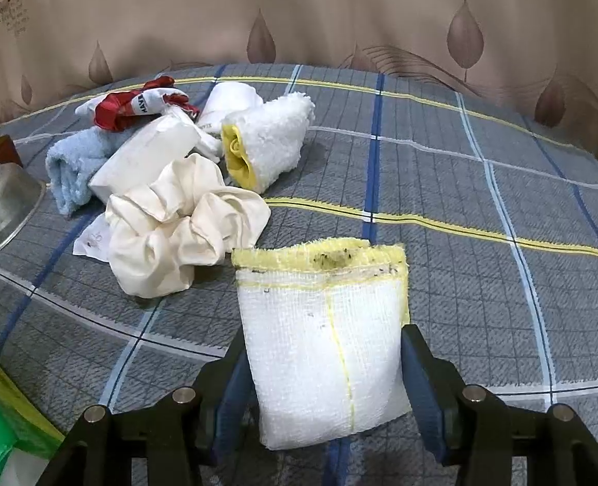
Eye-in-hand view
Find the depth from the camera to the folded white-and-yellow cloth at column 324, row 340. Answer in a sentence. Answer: The camera is separated from the folded white-and-yellow cloth at column 324, row 340 by 96 millimetres.
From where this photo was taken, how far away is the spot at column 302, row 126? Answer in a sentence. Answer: The z-distance from the camera to the spot at column 302, row 126 is 203 millimetres.
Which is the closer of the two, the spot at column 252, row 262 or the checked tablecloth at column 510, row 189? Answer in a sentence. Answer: Of the spot at column 252, row 262 and the checked tablecloth at column 510, row 189, the lower depth value goes to the spot at column 252, row 262.
